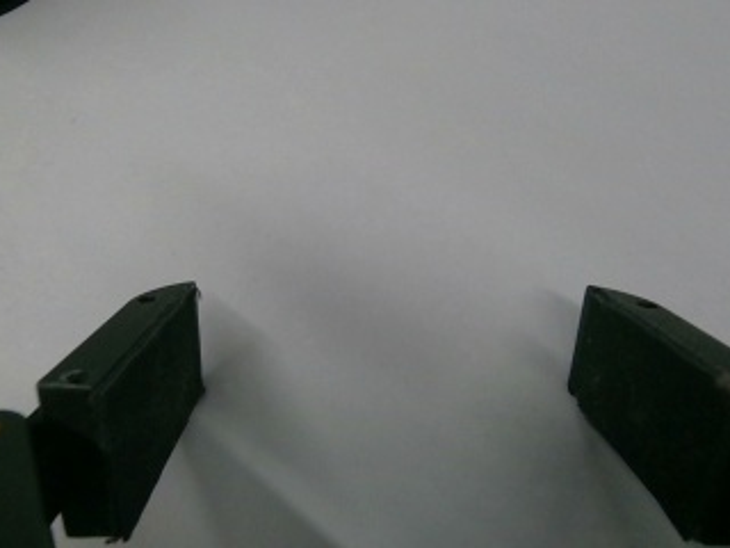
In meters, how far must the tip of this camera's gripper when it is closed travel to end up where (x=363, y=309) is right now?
0.003

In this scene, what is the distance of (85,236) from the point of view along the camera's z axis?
4.59 inches

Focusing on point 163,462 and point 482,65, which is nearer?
point 163,462

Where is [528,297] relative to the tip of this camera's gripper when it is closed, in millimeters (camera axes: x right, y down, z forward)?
(34, -3, 1)

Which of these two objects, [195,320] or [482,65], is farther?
[482,65]

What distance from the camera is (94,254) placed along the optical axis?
0.114m

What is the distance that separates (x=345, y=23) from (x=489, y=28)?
4.6 centimetres

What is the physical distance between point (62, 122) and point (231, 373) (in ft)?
0.299

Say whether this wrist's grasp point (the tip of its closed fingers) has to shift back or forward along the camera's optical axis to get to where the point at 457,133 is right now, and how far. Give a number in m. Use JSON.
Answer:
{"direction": "forward", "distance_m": 0.024}

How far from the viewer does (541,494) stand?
94 millimetres

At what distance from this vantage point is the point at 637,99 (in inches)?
5.72

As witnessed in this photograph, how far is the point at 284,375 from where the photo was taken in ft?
0.337

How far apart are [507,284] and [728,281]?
0.051m

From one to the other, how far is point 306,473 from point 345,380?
20mm

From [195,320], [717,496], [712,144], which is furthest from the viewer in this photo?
[712,144]

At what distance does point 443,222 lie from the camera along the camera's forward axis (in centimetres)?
12.2

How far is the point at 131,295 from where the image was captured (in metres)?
0.109

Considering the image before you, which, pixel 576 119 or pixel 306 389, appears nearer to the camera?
pixel 306 389

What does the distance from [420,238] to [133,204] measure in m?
0.072

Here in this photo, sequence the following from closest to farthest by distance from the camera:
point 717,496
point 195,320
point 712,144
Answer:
1. point 717,496
2. point 195,320
3. point 712,144

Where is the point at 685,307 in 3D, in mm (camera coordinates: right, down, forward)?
(71, 7, 114)

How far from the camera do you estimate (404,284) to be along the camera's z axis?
0.374 ft

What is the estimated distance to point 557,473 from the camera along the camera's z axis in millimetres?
96

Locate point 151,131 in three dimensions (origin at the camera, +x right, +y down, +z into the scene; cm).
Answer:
(-5.9, -3.9, 13.3)

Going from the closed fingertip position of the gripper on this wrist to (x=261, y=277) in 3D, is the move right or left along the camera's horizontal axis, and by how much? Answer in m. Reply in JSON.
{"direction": "left", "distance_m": 0.026}

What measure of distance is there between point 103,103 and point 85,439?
112 millimetres

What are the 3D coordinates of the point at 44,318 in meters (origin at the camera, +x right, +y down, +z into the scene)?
(-0.072, 0.010, 0.106)
